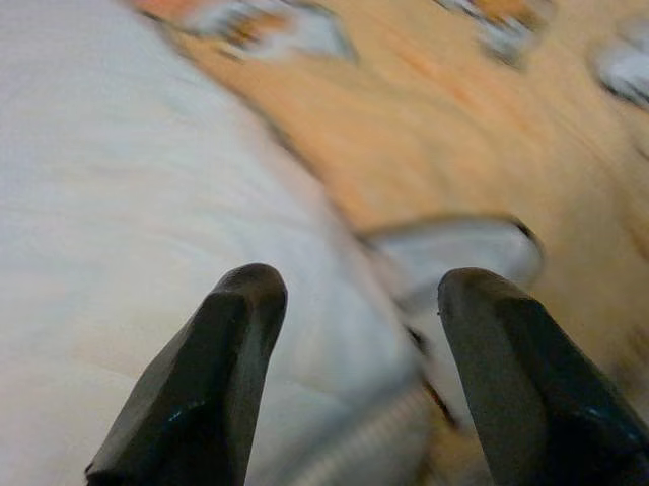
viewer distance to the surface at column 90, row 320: 8 inches
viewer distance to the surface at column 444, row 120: 13 inches
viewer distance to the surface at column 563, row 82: 14 inches
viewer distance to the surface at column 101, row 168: 11 inches
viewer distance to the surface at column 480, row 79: 13 inches
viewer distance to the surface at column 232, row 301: 3 inches
